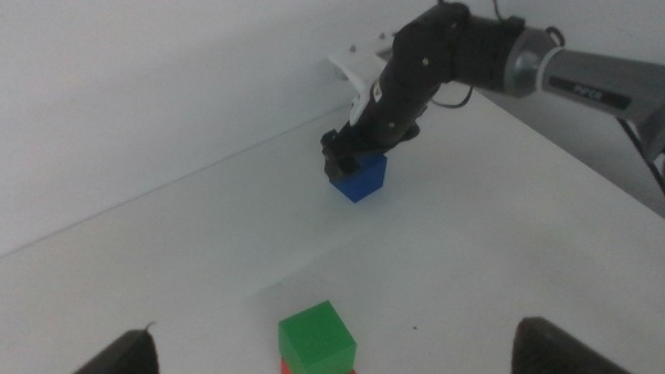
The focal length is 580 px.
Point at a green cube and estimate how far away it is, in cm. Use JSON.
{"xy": [318, 345], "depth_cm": 48.5}
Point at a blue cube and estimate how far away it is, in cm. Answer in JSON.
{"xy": [360, 185], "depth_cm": 72.6}
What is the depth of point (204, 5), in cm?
64.7
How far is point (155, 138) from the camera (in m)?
0.718
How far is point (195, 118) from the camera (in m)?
0.737
